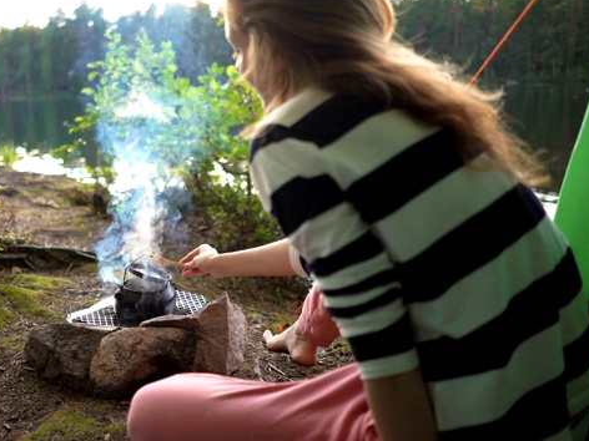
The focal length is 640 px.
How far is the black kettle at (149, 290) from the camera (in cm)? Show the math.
Edges: (137, 261), (137, 326)
True size: about 31.0 cm
Size in the image = 326 - 261 = 65 px
Depth = focal length * true size / size in the image = 640 * 31.0 / 65 = 305.2 cm
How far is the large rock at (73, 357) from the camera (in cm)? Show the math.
Edges: (27, 337), (92, 360)
True size: about 29.1 cm
Size in the image = sqrt((92 - 27)^2 + (360 - 337)^2) = 69 px
Depth = focal length * true size / size in the image = 640 * 29.1 / 69 = 269.9 cm
